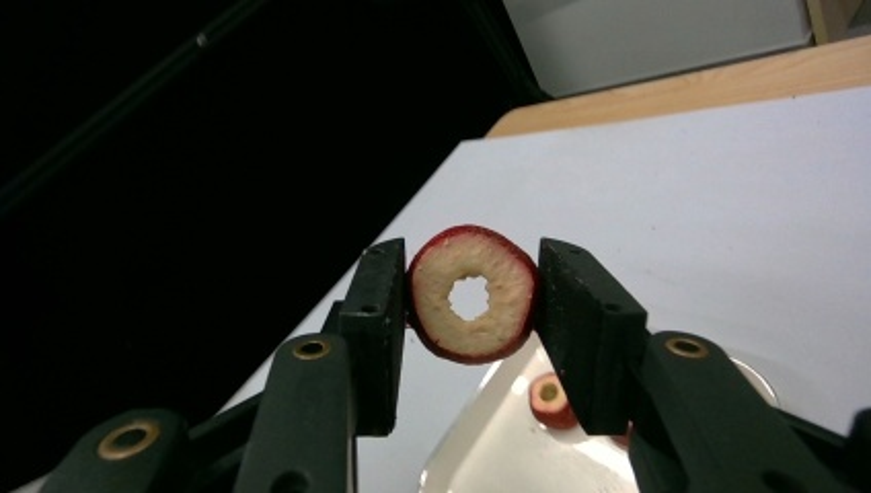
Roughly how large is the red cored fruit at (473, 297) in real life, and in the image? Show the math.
Physical span ≈ 2.5 cm
Endpoints: (473, 224), (473, 362)
Apparent span = 362 - 224 = 138 px
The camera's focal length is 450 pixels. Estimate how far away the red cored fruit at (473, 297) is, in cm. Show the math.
Depth = focal length * physical span / apparent span = 450 * 2.5 / 138 = 8.2 cm
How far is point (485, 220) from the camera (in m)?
0.465
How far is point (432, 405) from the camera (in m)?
0.328
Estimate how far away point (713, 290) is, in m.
0.256
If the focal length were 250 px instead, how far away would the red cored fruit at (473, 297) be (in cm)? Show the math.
Depth = focal length * physical span / apparent span = 250 * 2.5 / 138 = 4.5 cm
